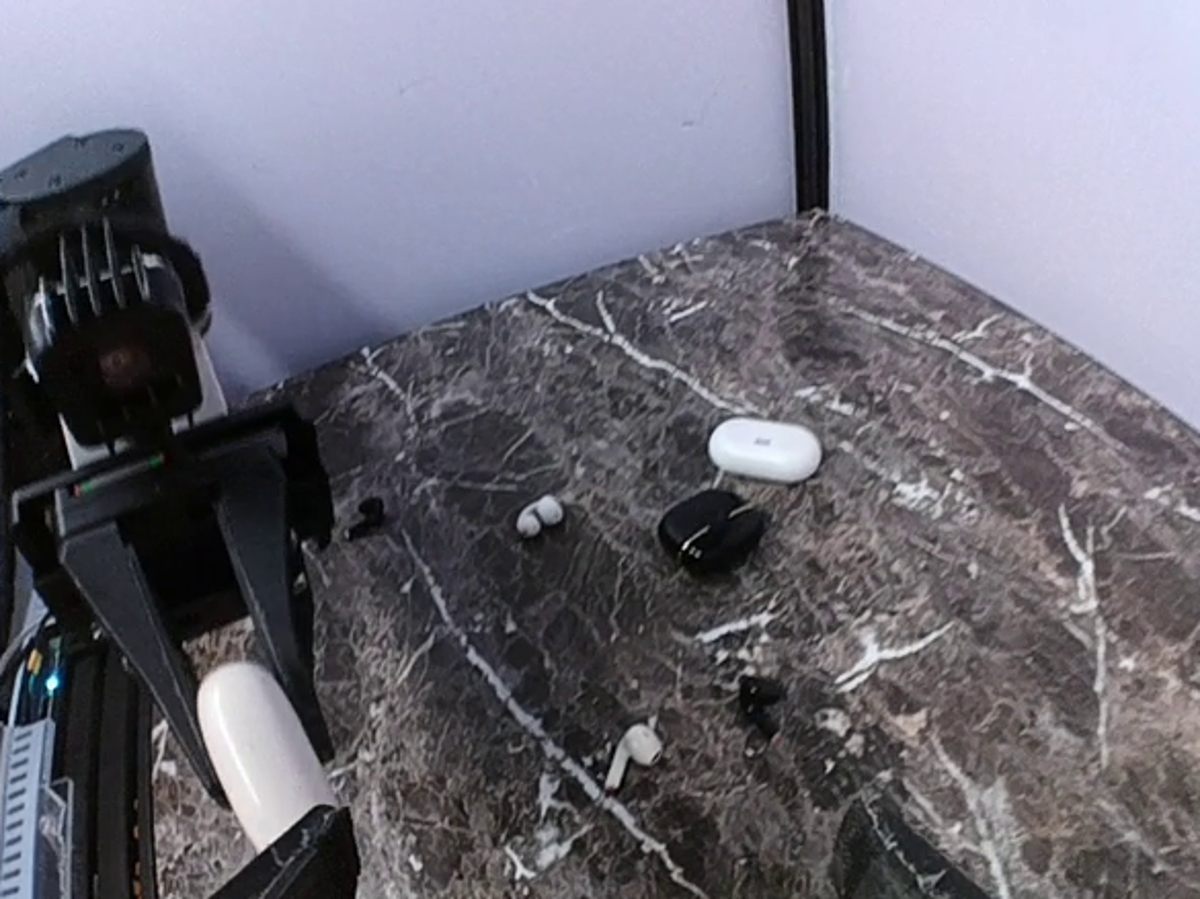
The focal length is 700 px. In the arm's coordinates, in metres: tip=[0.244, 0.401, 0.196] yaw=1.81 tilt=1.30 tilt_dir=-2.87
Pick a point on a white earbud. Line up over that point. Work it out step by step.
White earbud: pixel (638, 746)
Where the gripper would land: below the picture
Error right in the picture ~ -0.002 m
Error up in the picture ~ 0.109 m
Picture right, in the arm's axes = (cos(yaw), sin(yaw)) = (cos(1.81), sin(1.81)) = (-0.237, 0.972)
Picture up, in the arm's axes = (-sin(yaw), cos(yaw)) = (-0.972, -0.237)
Move = error right * picture right + error up * picture up = -0.002 * (-0.237, 0.972) + 0.109 * (-0.972, -0.237) = (-0.105, -0.028) m
New position = tip + move = (0.244, 0.401) + (-0.105, -0.028) = (0.139, 0.373) m
Length of the move = sqrt((-0.105)**2 + (-0.028)**2) = 0.109 m
Lined up to begin with (within 0.02 m)? 0.109 >= 0.02, so no
